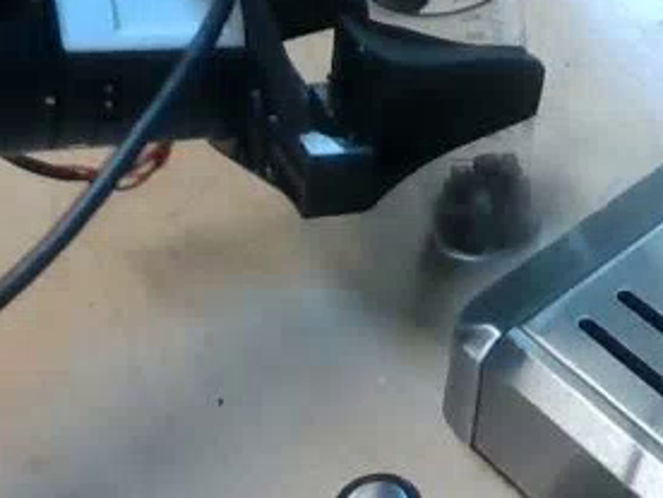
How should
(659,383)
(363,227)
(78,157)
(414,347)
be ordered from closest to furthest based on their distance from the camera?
(659,383) → (414,347) → (363,227) → (78,157)

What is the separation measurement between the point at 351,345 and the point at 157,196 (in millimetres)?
115

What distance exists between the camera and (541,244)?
0.528m

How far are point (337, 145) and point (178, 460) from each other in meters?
0.141

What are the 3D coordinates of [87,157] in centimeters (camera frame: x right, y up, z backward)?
(-9.6, 3.6, -60.5)

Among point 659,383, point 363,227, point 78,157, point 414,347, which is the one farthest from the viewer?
point 78,157

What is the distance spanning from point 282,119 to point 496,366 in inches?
3.70

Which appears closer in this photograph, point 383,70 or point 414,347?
point 383,70

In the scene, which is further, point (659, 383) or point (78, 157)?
point (78, 157)

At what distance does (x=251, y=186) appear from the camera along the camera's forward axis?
1.893ft

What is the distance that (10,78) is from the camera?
0.404m

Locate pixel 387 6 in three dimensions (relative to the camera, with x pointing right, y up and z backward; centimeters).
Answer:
(1.9, 8.1, -49.7)

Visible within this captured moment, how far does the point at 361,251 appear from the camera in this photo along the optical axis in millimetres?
542

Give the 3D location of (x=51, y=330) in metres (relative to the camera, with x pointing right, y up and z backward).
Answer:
(-0.099, -0.030, -0.544)

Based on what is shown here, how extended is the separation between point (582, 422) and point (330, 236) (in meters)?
0.170

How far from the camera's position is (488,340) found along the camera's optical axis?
430 mm

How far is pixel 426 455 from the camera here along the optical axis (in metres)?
0.473

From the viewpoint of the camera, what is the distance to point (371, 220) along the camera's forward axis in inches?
21.74

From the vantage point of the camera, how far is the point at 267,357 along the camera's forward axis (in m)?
0.516

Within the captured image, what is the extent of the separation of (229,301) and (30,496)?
9.7 centimetres

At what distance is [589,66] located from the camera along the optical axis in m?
0.589

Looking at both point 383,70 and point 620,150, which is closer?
point 383,70

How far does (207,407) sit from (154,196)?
11.1 centimetres
